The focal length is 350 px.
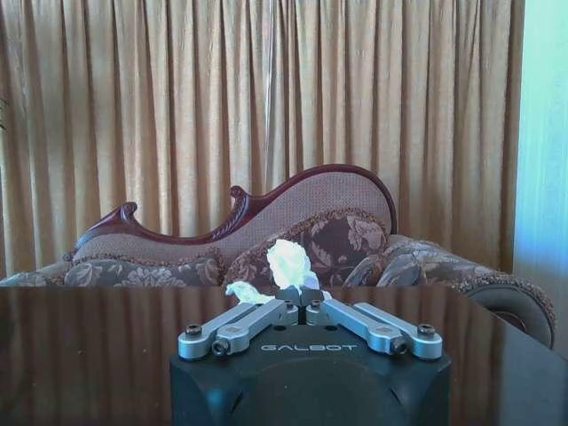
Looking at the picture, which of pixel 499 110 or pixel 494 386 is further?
pixel 499 110

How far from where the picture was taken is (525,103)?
6.004ft

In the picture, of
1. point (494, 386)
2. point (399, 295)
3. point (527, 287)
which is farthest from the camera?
point (527, 287)

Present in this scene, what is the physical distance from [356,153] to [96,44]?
1.84 metres

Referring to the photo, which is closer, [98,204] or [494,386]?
[494,386]

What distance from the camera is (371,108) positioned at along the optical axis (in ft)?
7.52

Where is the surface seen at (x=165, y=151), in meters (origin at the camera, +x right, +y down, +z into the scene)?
(-0.752, -0.423, 2.282)

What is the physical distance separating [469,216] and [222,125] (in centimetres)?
177.6

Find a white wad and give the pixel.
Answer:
(290, 264)

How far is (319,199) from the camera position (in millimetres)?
1717

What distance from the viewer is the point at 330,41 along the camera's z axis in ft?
7.42

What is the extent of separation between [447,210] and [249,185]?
1327 millimetres

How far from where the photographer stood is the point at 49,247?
91.97 inches

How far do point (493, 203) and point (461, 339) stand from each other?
227.4cm

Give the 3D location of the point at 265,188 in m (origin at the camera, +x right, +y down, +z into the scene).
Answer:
(-0.092, -0.177, 2.289)

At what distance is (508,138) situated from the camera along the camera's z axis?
226.9 centimetres

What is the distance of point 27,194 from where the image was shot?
2.31 m

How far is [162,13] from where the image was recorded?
7.242 feet
